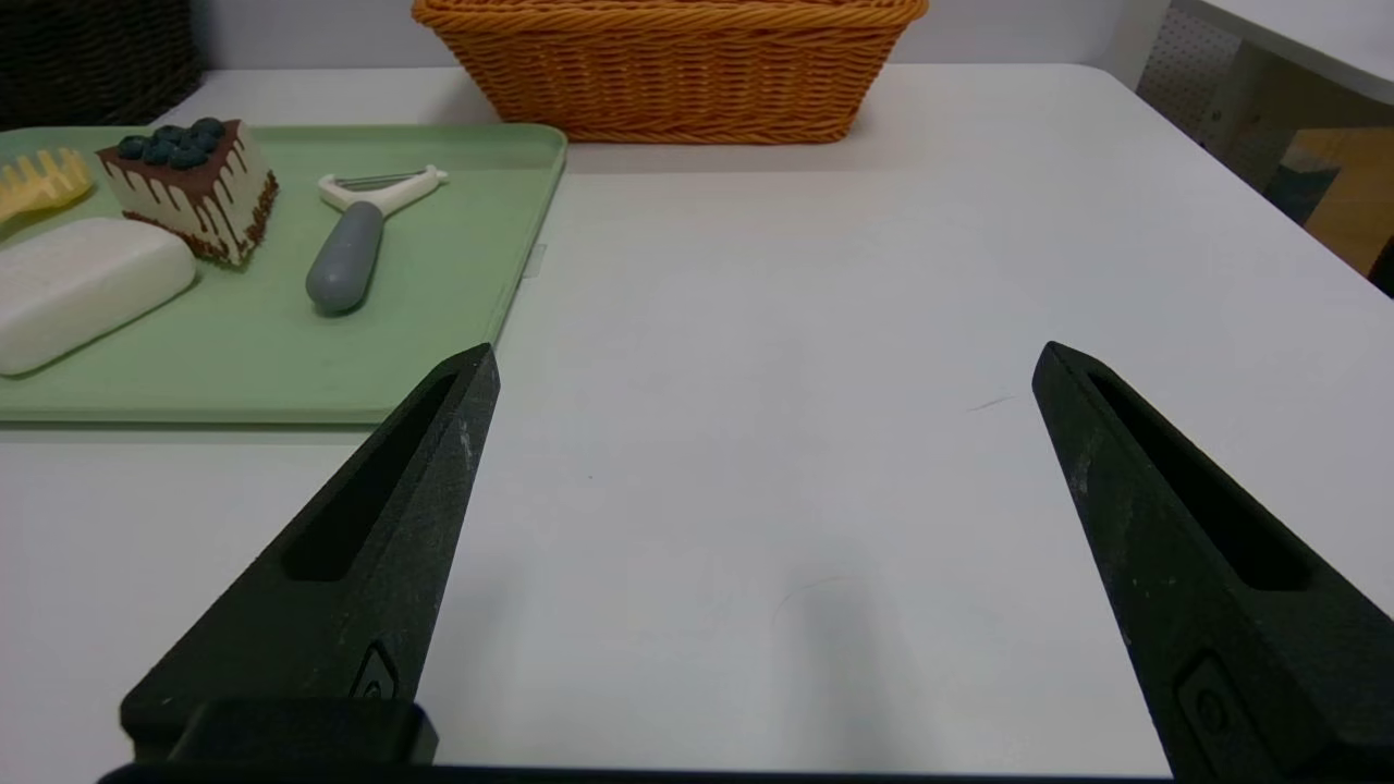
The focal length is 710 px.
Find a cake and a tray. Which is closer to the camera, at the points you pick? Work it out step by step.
Cake: pixel (191, 178), depth ≈ 32.5 cm
Tray: pixel (230, 357), depth ≈ 29.5 cm
Depths: 29.5 < 32.5
Answer: tray
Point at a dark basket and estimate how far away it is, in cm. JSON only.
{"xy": [99, 56], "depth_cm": 44.6}
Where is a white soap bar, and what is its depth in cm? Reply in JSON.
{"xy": [104, 268], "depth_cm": 29.8}
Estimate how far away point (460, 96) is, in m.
0.53
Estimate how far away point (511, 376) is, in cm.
28.6
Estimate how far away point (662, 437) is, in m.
0.26
